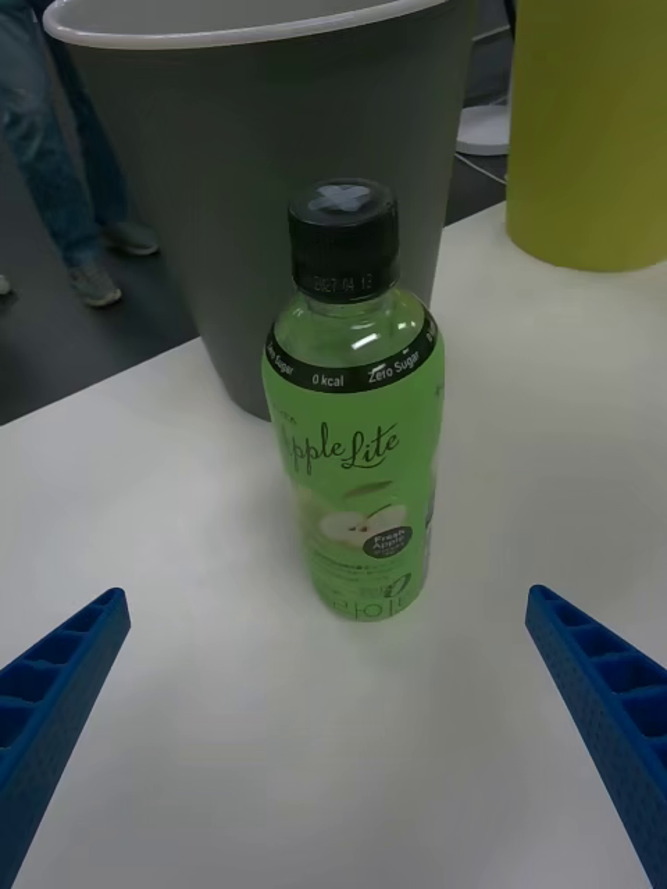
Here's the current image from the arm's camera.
Between the bottle and the black cap located at <336, 239>, which one has the shorter length in reality?
Answer:
the black cap
When the gray bin located at <214, 128> is moved over to the black cap located at <336, 239>, does it end up farther from the camera or closer to it?
Answer:
closer
Which direction in the image, down or up, should the bottle be moved toward the black cap located at <336, 239>?
Answer:
up
With the gray bin located at <214, 128> as the goal, is the required motion of the black cap located at <336, 239> to the left or to the right in the image?
Answer:
left
The gray bin located at <214, 128> won't move. To reach it, does the bottle go up or down in the image?
Answer:
up
Keeping the bottle where it is, which way must the gray bin located at <214, 128> be moved to reach it, right or left?
Answer:
right
